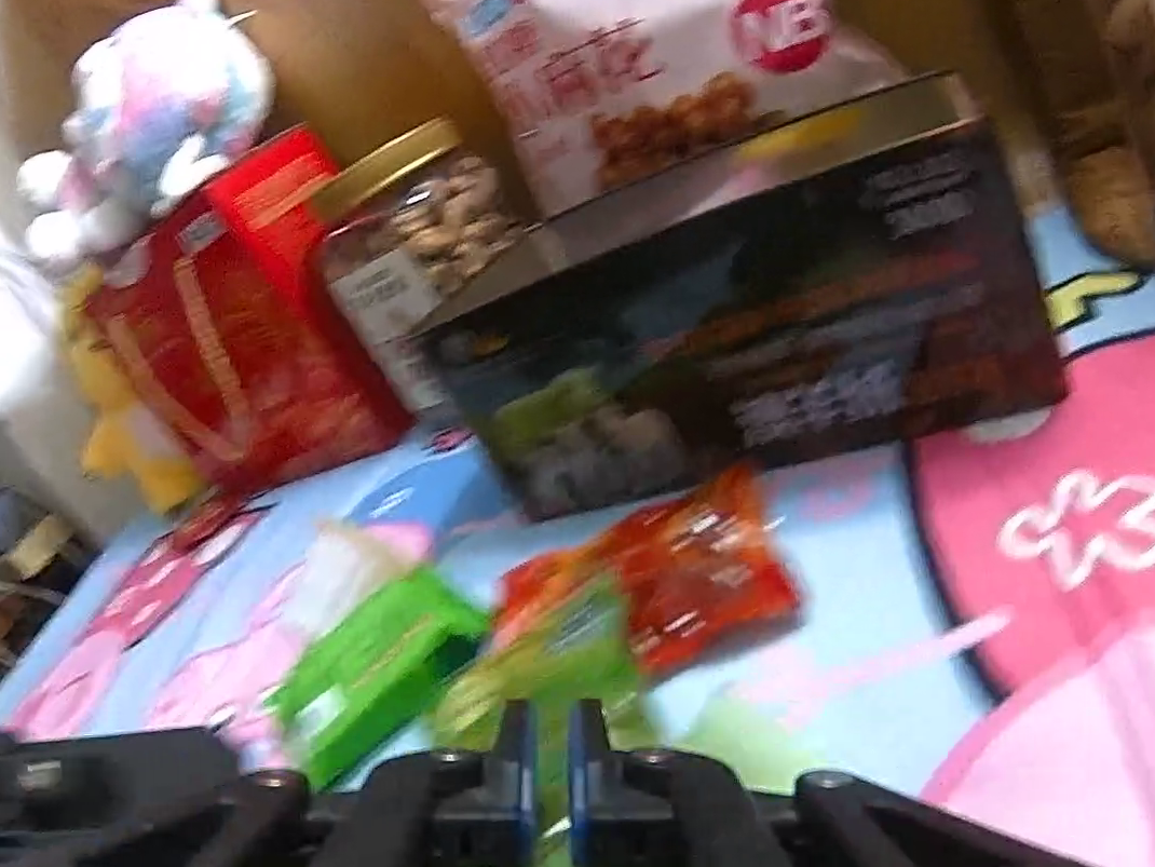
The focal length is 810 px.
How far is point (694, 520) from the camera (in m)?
0.220
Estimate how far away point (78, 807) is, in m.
0.121
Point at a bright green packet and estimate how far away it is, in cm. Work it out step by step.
Location: (363, 666)
Edges: (285, 755), (461, 592)
Span in pixels = √((461 - 285)² + (755 - 592)²) = 240 px
Actual span ≈ 7.6 cm
Distance = focal length · actual span / span in pixels = 810 · 7.6 / 240 = 25.6 cm
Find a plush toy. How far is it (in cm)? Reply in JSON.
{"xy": [158, 105], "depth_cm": 38.9}
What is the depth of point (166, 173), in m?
0.395
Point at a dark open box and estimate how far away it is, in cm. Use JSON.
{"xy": [739, 341], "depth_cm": 21.9}
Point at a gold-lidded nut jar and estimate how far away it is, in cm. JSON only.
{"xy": [416, 233], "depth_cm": 37.2}
